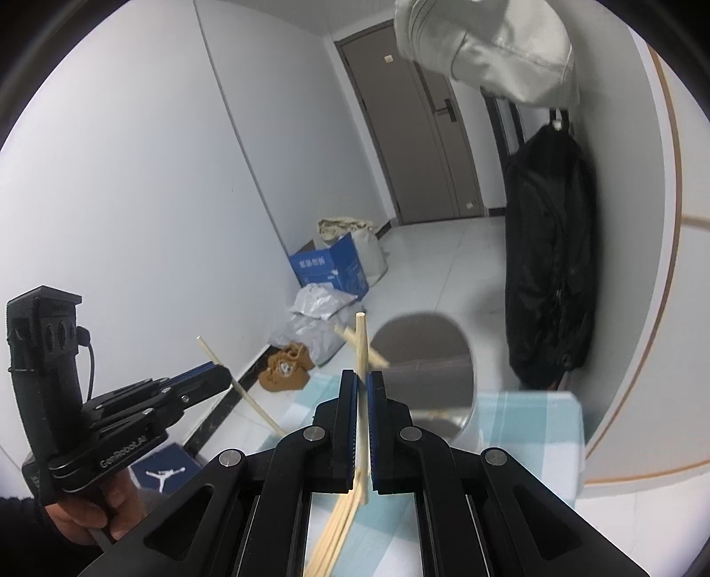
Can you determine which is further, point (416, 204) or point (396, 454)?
point (416, 204)

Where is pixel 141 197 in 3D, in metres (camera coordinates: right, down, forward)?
(-0.857, -0.427, 0.732)

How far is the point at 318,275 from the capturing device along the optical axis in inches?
55.97

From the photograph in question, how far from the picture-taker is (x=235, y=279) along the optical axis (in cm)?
116.2

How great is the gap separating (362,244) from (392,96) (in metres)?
1.49

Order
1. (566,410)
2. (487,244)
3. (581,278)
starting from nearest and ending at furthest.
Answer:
(566,410)
(581,278)
(487,244)

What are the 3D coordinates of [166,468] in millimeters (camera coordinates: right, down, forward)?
(-723, 588, 675)

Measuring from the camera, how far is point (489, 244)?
1.68 meters

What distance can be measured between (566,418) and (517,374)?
21.9cm

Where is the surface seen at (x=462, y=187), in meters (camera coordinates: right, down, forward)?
(0.857, -1.042, 2.106)

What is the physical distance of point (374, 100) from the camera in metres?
1.90

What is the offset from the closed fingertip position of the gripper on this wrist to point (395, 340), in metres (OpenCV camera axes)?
(0.031, -0.004, 0.147)

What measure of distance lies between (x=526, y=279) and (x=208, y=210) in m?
1.20

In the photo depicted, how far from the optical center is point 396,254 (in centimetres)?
198.6

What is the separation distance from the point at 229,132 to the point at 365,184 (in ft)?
4.42

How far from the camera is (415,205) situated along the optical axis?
95.07 inches

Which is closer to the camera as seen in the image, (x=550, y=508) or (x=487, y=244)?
(x=550, y=508)

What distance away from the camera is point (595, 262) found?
29.1 cm

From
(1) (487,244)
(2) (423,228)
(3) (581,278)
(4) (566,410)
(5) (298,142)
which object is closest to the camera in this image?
(4) (566,410)

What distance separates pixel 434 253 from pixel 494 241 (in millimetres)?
431

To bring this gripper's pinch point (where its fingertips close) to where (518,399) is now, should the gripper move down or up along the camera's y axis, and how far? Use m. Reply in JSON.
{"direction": "down", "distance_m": 0.089}

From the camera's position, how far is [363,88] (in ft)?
6.07

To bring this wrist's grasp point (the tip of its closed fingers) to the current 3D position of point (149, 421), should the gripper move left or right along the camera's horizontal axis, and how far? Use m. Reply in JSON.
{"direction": "left", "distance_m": 0.112}

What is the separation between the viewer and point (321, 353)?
1147 millimetres

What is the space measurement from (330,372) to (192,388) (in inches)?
39.65

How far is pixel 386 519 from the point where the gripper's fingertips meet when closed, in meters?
0.24

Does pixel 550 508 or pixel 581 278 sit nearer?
pixel 550 508
